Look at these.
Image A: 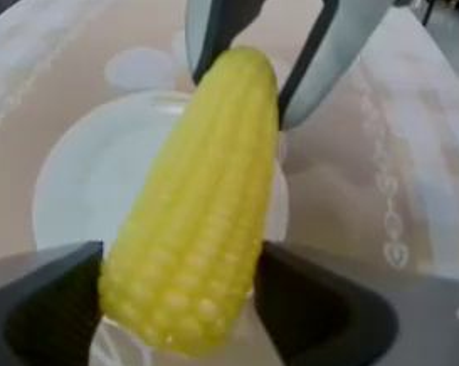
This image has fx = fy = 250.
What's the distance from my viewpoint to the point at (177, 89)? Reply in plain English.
Measured from the camera, the point at (177, 89) is 19.4 cm away.
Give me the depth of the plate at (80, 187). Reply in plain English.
Seen from the camera, the plate at (80, 187) lies at a depth of 13.9 cm.
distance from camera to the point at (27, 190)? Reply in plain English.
The scene depth at the point at (27, 190) is 13.6 cm.
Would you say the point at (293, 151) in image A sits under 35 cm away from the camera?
yes
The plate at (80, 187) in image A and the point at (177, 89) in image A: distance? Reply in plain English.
A straight line from the plate at (80, 187) in image A to the point at (177, 89) in image A would be 11.0 cm long.
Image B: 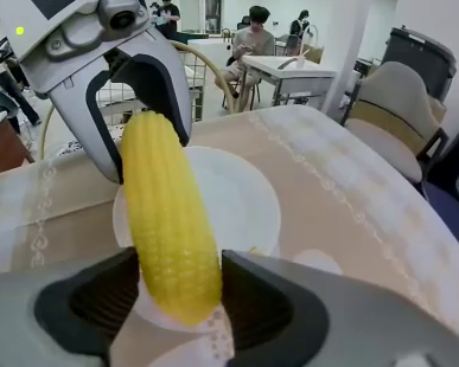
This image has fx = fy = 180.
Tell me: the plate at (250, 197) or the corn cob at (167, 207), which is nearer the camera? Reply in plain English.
From the camera's viewpoint, the closer of the plate at (250, 197) and the corn cob at (167, 207) is the corn cob.
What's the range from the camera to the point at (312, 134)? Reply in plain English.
The point at (312, 134) has a depth from the camera of 28.6 cm.
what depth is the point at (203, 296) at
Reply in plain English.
The scene depth at the point at (203, 296) is 8.7 cm.
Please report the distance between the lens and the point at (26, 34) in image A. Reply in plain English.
The distance between the lens and the point at (26, 34) in image A is 19.7 cm.
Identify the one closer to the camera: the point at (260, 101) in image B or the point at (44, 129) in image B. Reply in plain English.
Comparing how far the point at (260, 101) in image B and the point at (44, 129) in image B are from the camera, the nearer is the point at (44, 129) in image B.
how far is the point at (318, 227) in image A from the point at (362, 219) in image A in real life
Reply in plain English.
In the real scene, the point at (362, 219) in image A and the point at (318, 227) in image A are separated by 3.4 cm, point to point.
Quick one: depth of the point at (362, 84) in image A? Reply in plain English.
The distance from the camera to the point at (362, 84) in image A is 23.4 cm.
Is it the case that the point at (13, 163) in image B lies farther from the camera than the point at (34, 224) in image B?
yes
